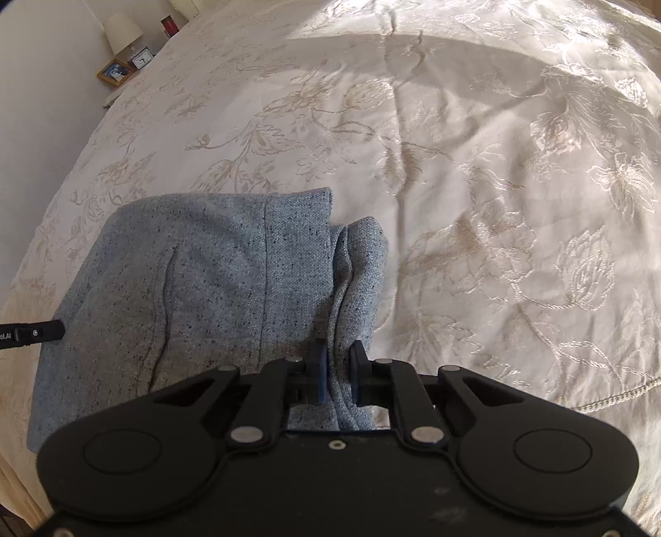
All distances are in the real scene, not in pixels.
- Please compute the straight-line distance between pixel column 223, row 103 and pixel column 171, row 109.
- 0.153 meters.
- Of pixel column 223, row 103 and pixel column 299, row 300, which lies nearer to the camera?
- Pixel column 299, row 300.
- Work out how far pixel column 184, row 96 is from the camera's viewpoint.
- 0.442 meters.
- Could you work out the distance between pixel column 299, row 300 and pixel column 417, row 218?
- 0.100 meters.
